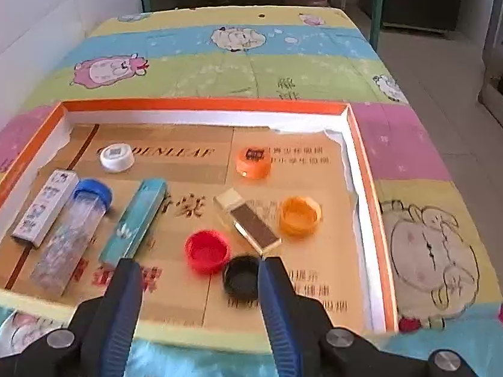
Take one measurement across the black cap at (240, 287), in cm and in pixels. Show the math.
Real size ~ 3.3 cm
Endpoints: (240, 255), (240, 306)
Size in pixels = 306 - 255 = 51 px
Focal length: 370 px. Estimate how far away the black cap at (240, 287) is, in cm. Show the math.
Distance from the camera = focal length * real size / size in pixels = 370 * 3.3 / 51 = 23.9 cm
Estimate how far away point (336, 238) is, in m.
0.26
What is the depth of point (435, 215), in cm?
26.1
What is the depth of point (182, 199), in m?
0.29
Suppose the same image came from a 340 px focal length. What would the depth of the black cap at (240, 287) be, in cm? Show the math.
Distance from the camera = focal length * real size / size in pixels = 340 * 3.3 / 51 = 22.0 cm
